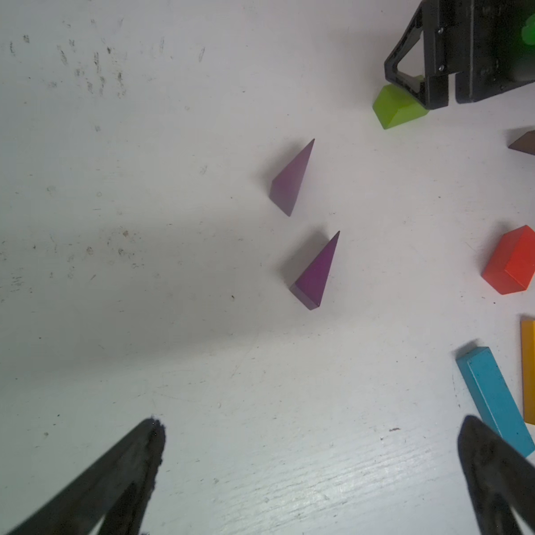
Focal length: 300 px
Estimate the camera's range to the red block at (x=519, y=251). Measure in cm. Just the number.

29.2

What planar nudge makes the fingers point straight at the green block at (x=397, y=108) (cm)? Just the number. Count left and up as positive.

(-8.7, 8.2)

Sideways, where's the red block at (x=519, y=251) compared to the fingertips (cm)? Just the number. Use signs: + is left.

-20.3

Would the green block at (x=397, y=108) remain out ahead of the end effector after it moves 60 centimetres forward?

No.

